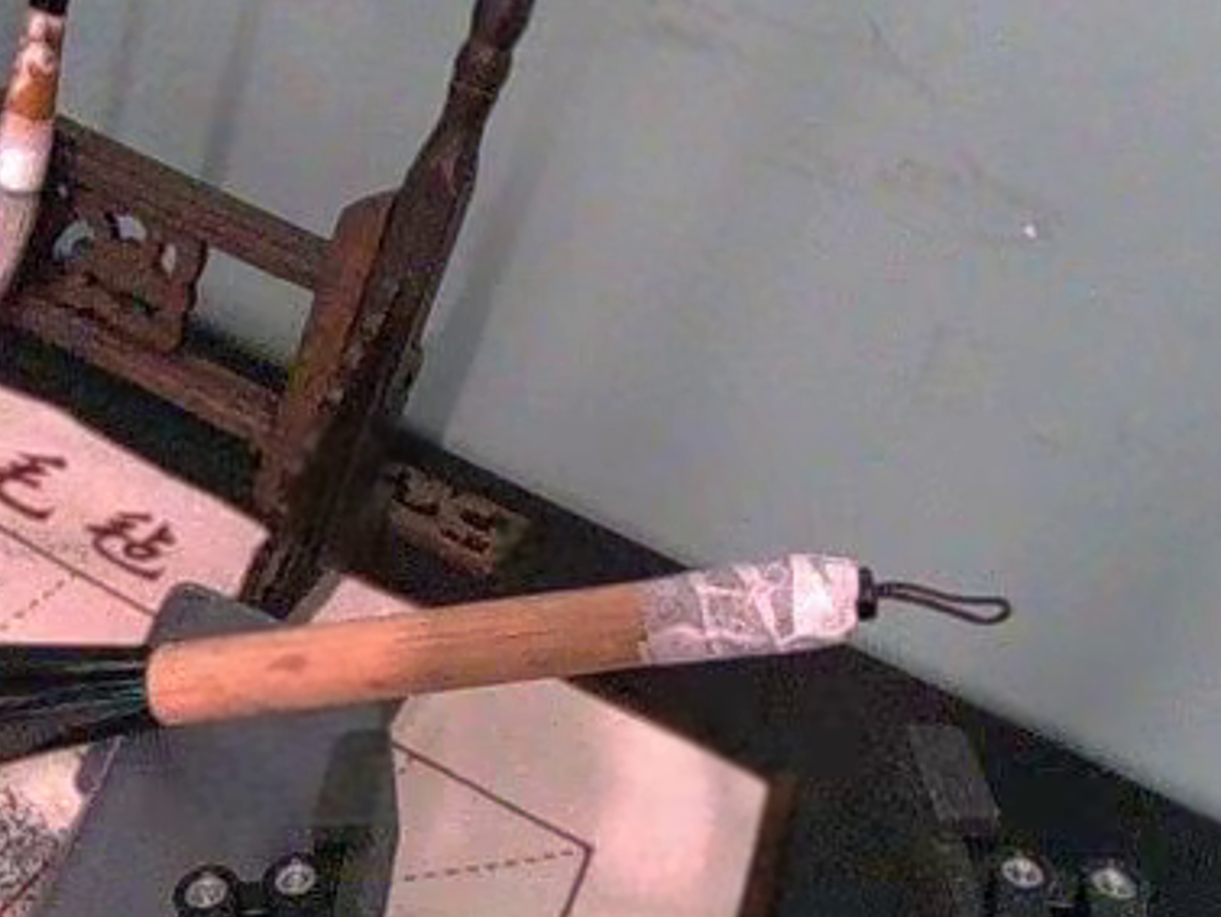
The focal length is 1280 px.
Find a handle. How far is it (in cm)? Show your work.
Pixel: (798, 604)
Opposite edges: (147, 696), (856, 594)
Apparent size = √((856 − 147)² + (696 − 594)²) = 716 px
True size ≈ 11.6 cm
Distance = focal length × true size / apparent size = 1280 × 11.6 / 716 = 20.7 cm
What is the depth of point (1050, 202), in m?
0.381
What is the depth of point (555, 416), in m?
0.453
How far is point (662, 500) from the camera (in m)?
0.452
